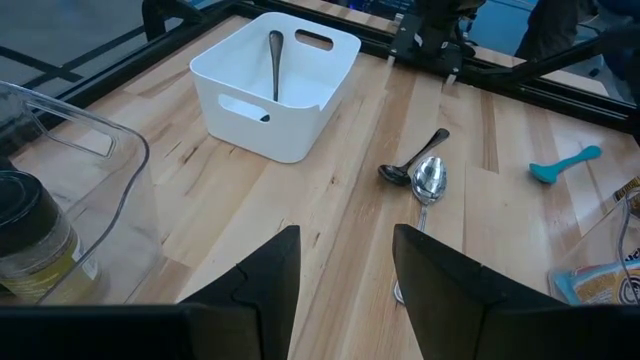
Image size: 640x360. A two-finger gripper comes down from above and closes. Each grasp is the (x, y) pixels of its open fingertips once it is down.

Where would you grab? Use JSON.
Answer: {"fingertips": [[387, 154], [403, 207]]}

